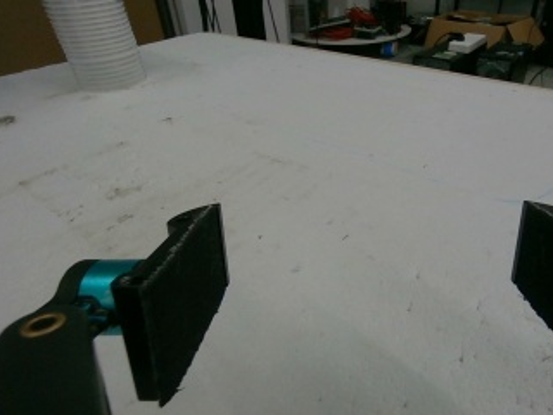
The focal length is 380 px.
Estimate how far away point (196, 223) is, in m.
0.081
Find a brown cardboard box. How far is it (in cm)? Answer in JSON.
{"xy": [514, 28], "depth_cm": 146.4}
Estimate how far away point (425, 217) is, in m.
0.201
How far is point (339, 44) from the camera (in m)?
2.125
